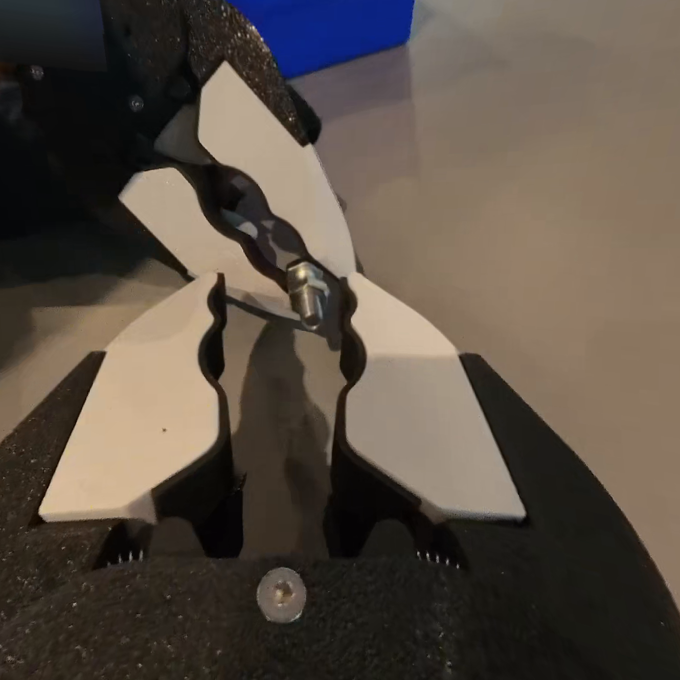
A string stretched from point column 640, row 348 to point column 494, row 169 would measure 123 mm.
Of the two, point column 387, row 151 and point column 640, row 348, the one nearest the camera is point column 640, row 348.
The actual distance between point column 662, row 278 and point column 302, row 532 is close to 184 mm.
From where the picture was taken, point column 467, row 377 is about 90 mm away.
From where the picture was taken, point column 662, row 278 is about 198 mm away.
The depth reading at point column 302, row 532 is 152 mm.
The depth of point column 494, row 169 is 245 mm.
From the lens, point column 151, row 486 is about 62 mm away.
